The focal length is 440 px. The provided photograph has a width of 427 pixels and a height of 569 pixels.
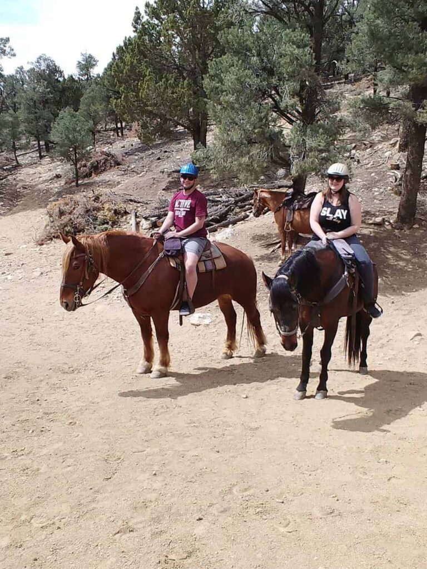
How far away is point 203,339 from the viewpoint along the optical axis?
7914 mm

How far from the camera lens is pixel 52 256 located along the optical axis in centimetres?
1332

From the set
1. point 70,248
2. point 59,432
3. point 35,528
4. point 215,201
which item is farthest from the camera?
point 215,201

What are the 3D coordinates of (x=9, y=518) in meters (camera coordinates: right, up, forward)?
(-1.44, -1.64, 3.08)

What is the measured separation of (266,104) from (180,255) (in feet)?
21.7

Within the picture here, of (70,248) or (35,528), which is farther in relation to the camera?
(70,248)

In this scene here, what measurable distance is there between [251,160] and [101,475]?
861cm

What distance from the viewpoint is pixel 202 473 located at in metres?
3.54

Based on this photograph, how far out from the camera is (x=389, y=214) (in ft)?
39.1

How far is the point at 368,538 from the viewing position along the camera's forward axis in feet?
8.77

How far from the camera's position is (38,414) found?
195 inches

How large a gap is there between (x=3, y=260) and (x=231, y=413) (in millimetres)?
11405

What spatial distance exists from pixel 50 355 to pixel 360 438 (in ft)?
17.3

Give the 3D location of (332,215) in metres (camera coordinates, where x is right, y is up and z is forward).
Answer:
(1.39, 0.80, 5.11)

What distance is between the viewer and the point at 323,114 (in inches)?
425

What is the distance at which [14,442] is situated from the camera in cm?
426

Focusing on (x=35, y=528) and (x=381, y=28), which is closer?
(x=35, y=528)

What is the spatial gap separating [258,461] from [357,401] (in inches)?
67.6

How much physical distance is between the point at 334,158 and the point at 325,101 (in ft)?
5.89

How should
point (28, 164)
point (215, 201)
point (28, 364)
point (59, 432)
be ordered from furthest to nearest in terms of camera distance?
point (28, 164)
point (215, 201)
point (28, 364)
point (59, 432)

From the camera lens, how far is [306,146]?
10.3 meters

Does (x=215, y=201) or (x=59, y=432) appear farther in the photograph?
(x=215, y=201)

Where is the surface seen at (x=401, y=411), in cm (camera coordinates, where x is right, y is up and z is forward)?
(197, -133, 459)
